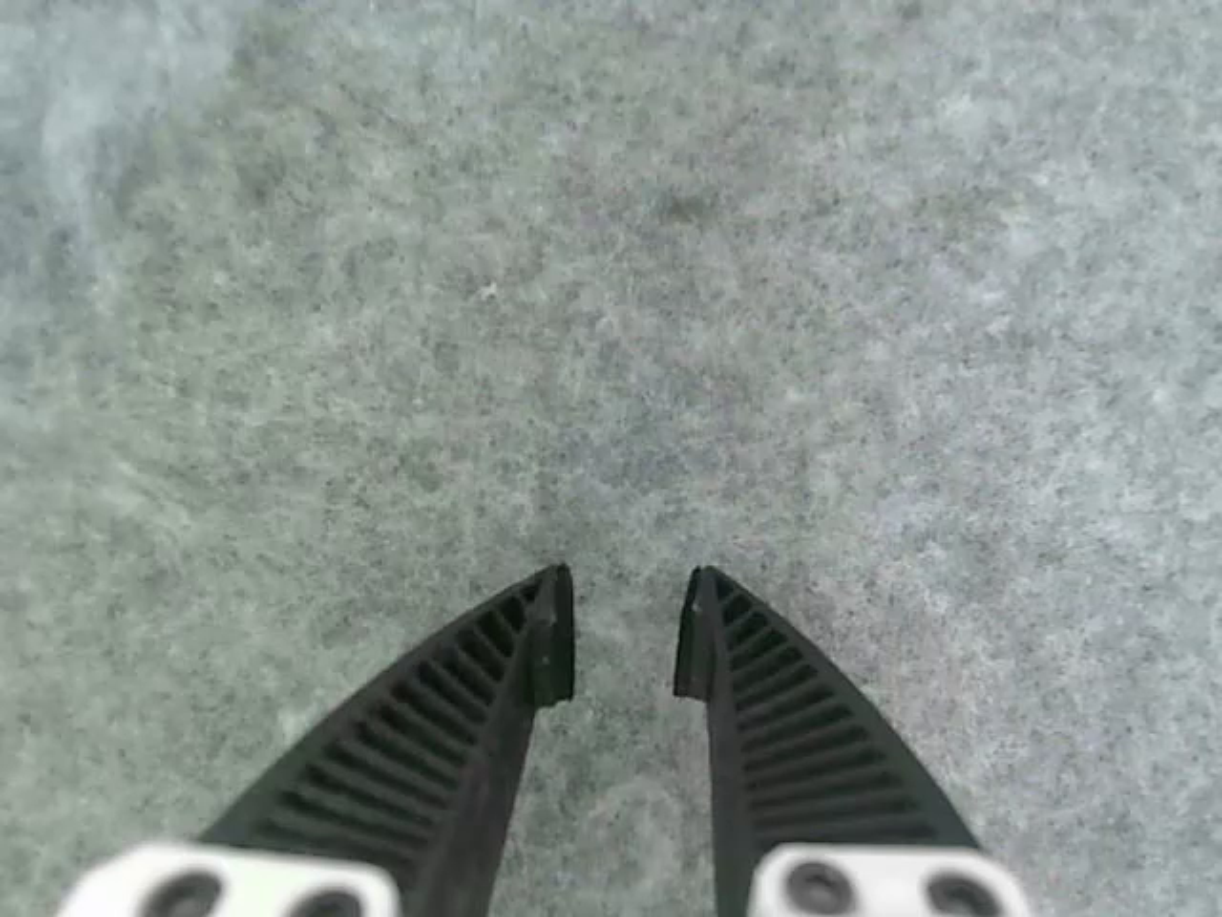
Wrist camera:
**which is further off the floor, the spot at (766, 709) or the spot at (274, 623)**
the spot at (766, 709)

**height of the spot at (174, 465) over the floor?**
0.0 centimeters

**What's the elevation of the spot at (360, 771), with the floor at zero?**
4.2 centimeters

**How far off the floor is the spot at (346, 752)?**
4.1 centimeters

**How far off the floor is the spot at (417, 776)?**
4.5 centimeters

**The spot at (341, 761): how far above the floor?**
4.1 centimeters

